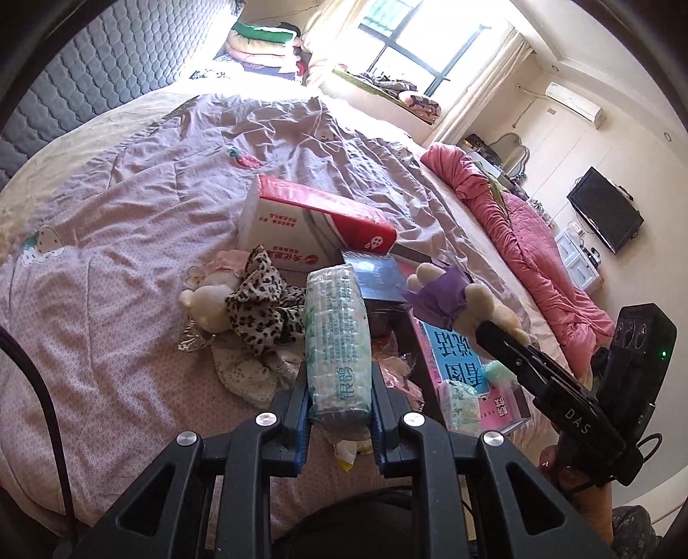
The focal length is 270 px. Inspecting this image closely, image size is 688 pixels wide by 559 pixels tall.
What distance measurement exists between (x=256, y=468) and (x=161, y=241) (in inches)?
10.49

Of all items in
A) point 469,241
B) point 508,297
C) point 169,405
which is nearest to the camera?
point 169,405

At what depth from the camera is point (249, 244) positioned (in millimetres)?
262

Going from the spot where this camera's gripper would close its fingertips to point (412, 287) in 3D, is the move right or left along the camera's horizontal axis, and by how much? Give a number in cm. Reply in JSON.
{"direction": "right", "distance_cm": 5.4}

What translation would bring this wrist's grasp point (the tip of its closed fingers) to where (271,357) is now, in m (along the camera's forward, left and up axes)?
(0.078, 0.057, -0.012)

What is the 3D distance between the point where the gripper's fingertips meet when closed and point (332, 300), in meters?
0.037

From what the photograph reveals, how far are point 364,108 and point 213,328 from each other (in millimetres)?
3049

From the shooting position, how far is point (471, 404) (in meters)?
0.261

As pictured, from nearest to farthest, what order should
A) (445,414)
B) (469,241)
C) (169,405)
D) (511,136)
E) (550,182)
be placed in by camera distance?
(169,405), (445,414), (469,241), (550,182), (511,136)

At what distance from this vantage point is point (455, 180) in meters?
1.064

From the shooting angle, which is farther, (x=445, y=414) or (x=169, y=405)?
(x=445, y=414)

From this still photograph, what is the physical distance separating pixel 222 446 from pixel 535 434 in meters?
0.584

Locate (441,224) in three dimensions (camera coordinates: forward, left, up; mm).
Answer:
(660, -273, 208)

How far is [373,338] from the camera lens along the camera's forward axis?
1.005 ft

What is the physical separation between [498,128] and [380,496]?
12.835ft

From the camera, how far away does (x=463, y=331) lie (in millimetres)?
175

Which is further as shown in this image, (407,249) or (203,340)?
(407,249)

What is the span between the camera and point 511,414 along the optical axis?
1.101 feet

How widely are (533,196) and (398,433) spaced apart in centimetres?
319.2

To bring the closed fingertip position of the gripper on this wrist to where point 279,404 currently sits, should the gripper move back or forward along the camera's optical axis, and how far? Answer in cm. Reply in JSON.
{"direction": "back", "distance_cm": 4.2}

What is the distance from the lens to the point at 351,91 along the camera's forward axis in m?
2.163

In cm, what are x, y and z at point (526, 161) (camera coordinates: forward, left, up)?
(222.6, -220.0, 166.0)

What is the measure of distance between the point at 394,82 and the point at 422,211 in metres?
2.913

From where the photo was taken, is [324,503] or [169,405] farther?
[324,503]

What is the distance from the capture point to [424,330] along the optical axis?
347 millimetres

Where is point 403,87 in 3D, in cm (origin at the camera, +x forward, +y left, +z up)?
(233.6, -74.5, 255.2)

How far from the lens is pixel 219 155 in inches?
14.54
